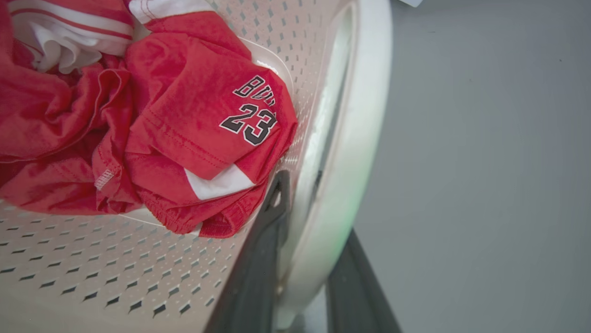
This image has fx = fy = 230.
How far does the point at column 517, row 200 sit from the point at column 426, row 65, in m? Answer: 0.316 m
Tell me how far into the scene the point at column 418, row 131 sits, measured from the camera. In m, please. Answer: 0.435 m
Looking at this photo, what's the depth of the point at column 426, row 65, in m? Answer: 0.442 m
